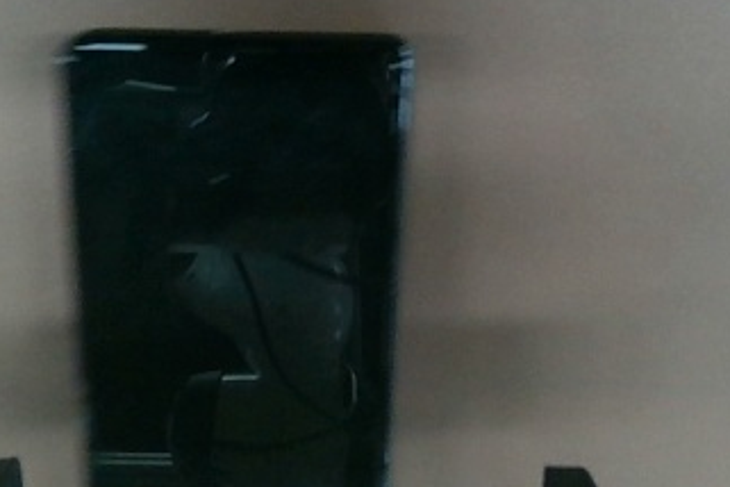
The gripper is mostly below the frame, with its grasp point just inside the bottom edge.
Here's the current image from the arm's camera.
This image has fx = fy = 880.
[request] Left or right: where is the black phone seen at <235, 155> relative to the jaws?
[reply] Left.
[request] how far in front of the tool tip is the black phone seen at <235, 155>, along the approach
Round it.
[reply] 1 cm.
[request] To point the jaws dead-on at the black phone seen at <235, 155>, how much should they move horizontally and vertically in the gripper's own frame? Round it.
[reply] Left 1 cm / up 6 cm.
